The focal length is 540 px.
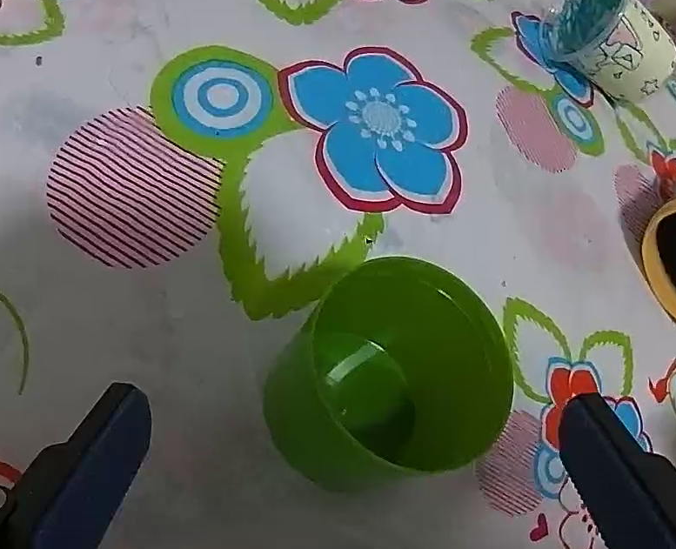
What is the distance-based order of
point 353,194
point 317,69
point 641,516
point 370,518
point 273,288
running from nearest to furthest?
point 641,516 → point 370,518 → point 273,288 → point 353,194 → point 317,69

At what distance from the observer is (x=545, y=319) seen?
200mm

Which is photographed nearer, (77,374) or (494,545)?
(77,374)

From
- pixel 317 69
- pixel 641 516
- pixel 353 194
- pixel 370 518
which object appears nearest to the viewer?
pixel 641 516

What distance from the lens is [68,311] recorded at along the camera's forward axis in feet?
0.440

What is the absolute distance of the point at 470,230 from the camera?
20.5 cm

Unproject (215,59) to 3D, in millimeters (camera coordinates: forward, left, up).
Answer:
(193, 48, 83)

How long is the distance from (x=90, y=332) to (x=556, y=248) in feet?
0.610

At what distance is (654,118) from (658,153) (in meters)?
0.045

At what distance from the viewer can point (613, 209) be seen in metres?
0.254

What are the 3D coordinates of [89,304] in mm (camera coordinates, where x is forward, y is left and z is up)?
(137, 69, -9)

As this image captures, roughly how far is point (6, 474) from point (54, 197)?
8.2 cm

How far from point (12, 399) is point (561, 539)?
0.178 meters

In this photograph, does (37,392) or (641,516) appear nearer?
(641,516)

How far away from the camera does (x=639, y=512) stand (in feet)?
0.241

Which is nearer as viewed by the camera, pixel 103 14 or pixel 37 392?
pixel 37 392

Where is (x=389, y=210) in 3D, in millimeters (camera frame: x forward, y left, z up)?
(193, -19, 23)

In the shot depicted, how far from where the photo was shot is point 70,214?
0.145 m

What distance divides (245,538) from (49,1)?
0.207 meters

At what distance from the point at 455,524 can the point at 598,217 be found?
169 millimetres

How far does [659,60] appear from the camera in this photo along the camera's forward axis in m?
0.270

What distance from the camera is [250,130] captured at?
0.185 metres

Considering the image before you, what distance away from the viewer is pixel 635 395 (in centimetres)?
20.3
